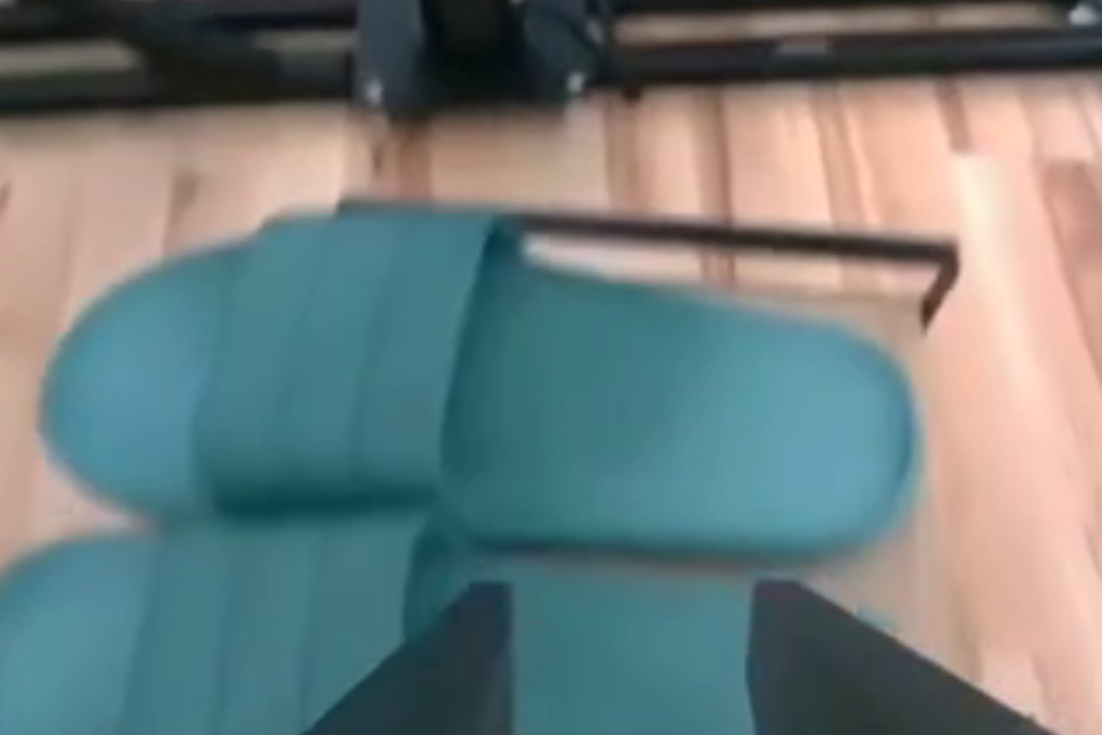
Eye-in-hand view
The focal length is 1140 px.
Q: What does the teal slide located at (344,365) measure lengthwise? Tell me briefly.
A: around 26.1 cm
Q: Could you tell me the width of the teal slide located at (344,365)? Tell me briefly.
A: 9.5 cm, roughly.
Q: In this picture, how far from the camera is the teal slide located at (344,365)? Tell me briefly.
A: Roughly 30.8 cm from the viewpoint.
